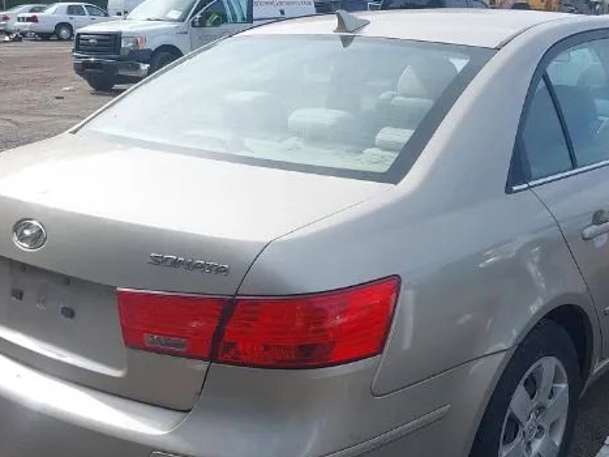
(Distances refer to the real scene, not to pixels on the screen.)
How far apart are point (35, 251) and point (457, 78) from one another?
1.46m

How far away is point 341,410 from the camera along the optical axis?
2351 mm

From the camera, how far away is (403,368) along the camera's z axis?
8.08 ft

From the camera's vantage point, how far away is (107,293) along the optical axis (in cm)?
251

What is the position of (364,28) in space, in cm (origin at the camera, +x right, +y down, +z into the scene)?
(24, -77, 369)

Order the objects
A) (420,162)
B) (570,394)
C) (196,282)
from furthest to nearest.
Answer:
(570,394) > (420,162) > (196,282)

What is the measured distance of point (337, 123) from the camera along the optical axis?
10.3 ft

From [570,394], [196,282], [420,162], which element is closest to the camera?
[196,282]

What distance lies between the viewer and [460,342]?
2.63m

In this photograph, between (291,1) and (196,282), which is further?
(291,1)

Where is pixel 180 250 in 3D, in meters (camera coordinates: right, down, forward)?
(-0.31, 0.05, 2.39)

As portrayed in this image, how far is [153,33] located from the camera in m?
17.8

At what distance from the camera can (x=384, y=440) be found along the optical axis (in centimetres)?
246

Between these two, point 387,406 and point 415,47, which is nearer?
point 387,406

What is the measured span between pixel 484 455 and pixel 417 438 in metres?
0.39

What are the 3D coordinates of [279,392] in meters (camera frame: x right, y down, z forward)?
(-0.06, 0.40, 2.31)

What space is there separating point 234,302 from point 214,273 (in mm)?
87

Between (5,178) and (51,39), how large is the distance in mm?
37846

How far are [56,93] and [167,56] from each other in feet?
6.92

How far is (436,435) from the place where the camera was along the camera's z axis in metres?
2.62

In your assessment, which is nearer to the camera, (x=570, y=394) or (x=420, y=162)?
(x=420, y=162)

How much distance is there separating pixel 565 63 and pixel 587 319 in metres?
0.98

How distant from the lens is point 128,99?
150 inches
